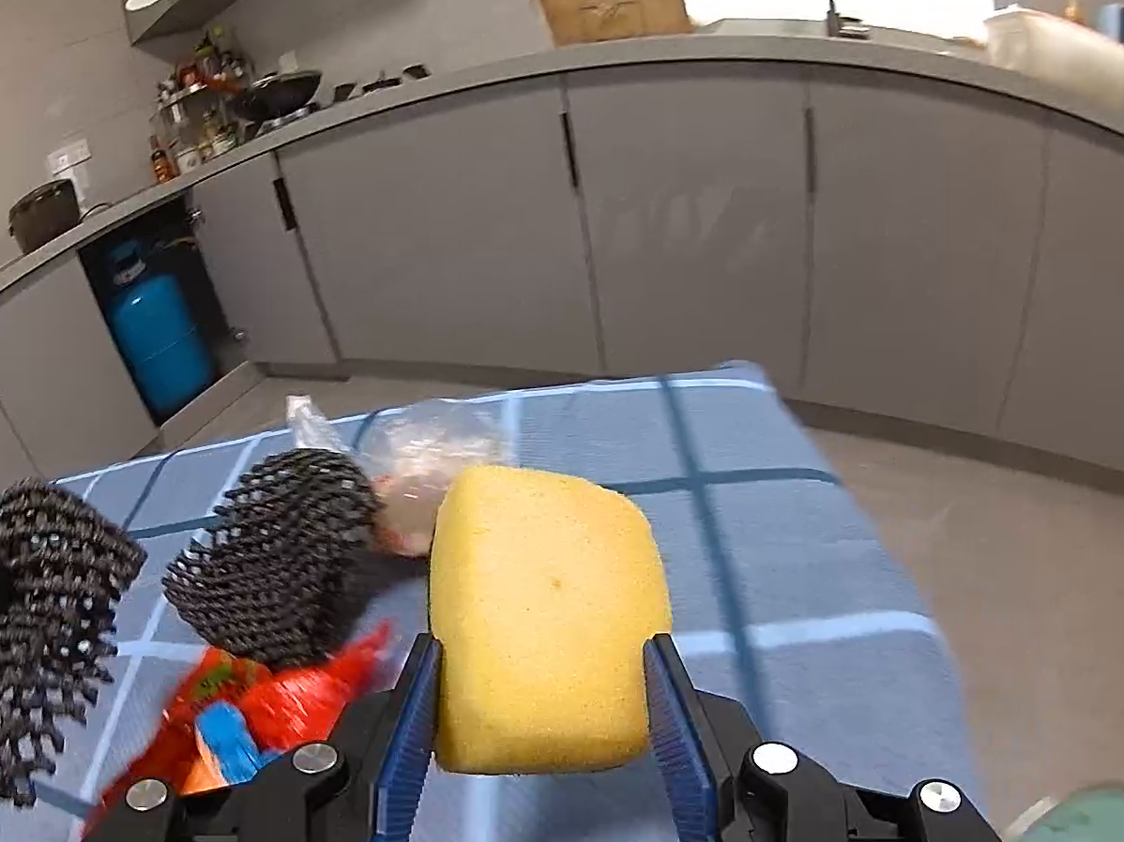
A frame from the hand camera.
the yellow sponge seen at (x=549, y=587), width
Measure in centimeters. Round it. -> about 5 cm
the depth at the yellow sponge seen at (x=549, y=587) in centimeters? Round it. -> about 12 cm
